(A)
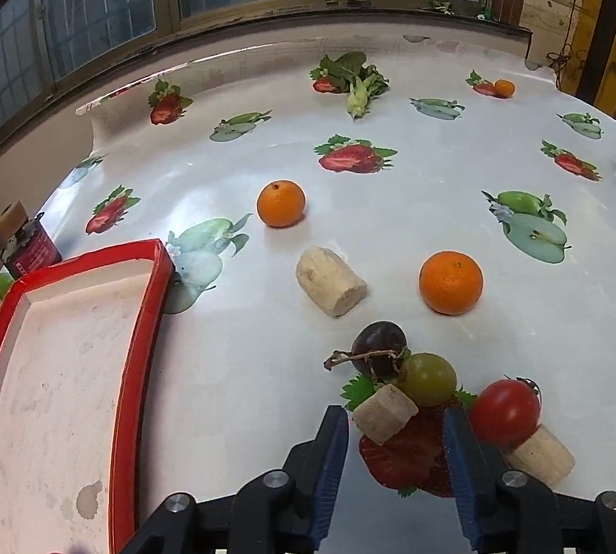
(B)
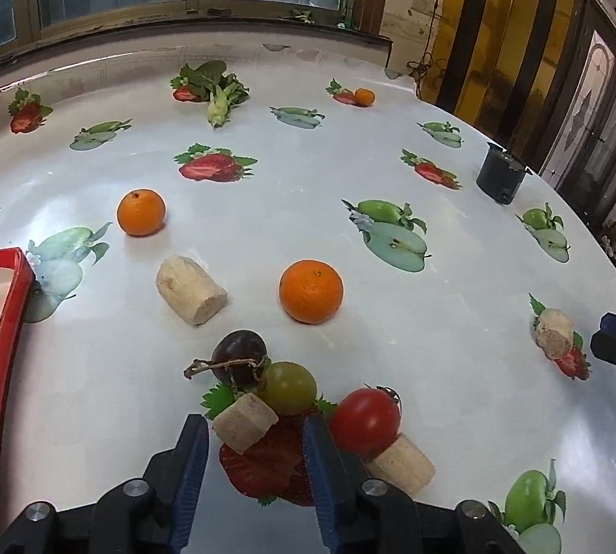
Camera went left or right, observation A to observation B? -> right
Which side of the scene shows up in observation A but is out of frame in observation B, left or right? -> left
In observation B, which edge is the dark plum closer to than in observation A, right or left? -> left
